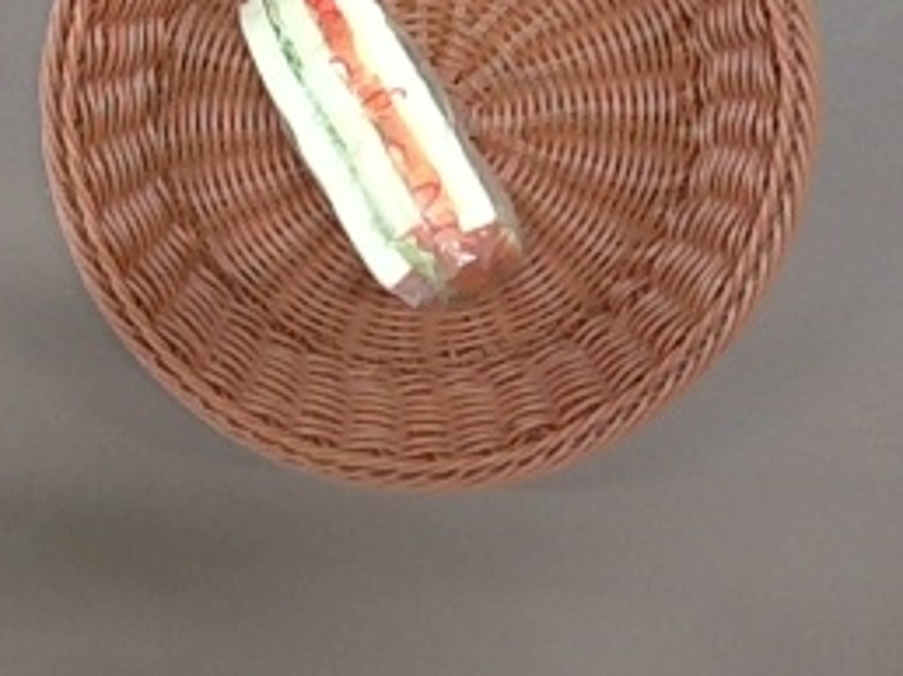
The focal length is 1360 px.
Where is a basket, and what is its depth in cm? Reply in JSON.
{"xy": [246, 316], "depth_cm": 57.9}
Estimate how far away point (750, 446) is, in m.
0.61
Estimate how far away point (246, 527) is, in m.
0.63
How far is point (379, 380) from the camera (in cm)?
58.3
